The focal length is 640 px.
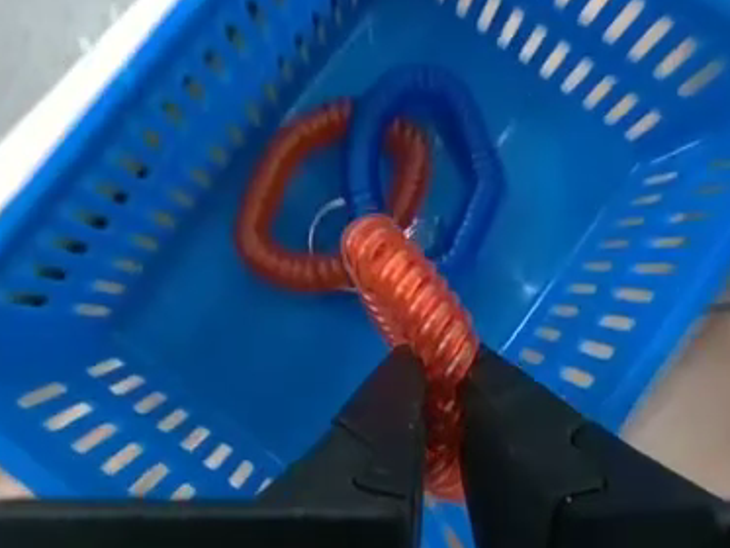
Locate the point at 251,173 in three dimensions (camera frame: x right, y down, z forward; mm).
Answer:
(-29, -26, 164)

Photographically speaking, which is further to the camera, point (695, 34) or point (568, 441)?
point (695, 34)

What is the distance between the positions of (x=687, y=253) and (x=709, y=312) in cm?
5.9

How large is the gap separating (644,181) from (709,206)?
3.6 cm

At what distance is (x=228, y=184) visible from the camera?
16.4 cm

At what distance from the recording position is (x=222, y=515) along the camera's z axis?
0.116 feet

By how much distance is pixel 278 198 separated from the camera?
0.164 meters

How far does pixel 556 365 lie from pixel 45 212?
0.108m

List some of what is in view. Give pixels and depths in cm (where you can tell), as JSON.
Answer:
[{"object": "blue bin", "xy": [691, 151], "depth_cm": 14.6}, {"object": "coil", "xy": [435, 363], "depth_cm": 10.0}, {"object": "blue band", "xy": [472, 167]}, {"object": "red ring band", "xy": [408, 296]}]

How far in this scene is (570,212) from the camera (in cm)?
16.7

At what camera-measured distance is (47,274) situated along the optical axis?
0.432 ft

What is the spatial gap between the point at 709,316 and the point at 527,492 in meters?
0.127

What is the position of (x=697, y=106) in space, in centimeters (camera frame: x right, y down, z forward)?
(7.4, -3.7, 13.8)

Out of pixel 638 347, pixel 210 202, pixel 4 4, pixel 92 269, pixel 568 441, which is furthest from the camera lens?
pixel 4 4

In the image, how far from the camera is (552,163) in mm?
167

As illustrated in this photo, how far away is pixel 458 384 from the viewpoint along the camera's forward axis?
0.313 feet

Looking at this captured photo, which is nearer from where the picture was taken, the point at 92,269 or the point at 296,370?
the point at 92,269

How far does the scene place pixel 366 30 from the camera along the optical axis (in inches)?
6.69
